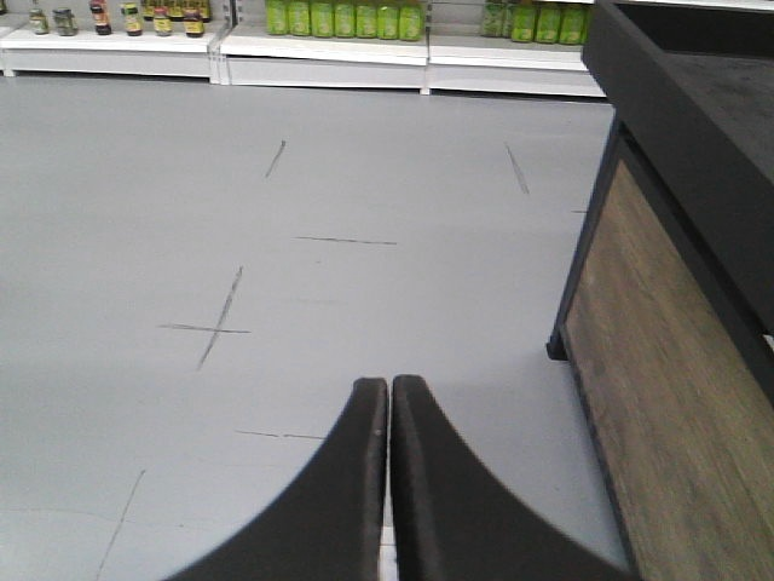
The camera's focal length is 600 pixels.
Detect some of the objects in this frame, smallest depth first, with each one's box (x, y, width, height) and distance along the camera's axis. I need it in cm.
- small glass bottle: [53, 7, 26, 29]; 265.8 cm
- white metal shelf: [0, 19, 225, 58]; 266.2 cm
- small glass bottle: [29, 7, 21, 28]; 270.3 cm
- small glass bottle: [183, 8, 21, 30]; 271.2 cm
- small glass bottle: [154, 6, 18, 30]; 271.6 cm

